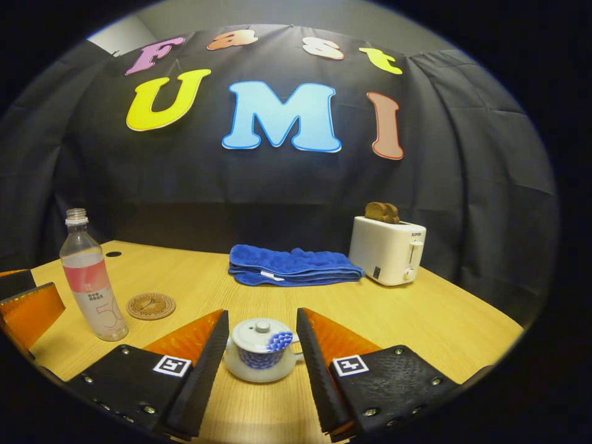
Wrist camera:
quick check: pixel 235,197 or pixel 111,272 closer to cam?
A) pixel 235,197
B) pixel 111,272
B
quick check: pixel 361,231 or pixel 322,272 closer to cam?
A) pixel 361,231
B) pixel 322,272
B
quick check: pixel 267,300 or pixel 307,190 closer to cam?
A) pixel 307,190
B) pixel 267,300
B
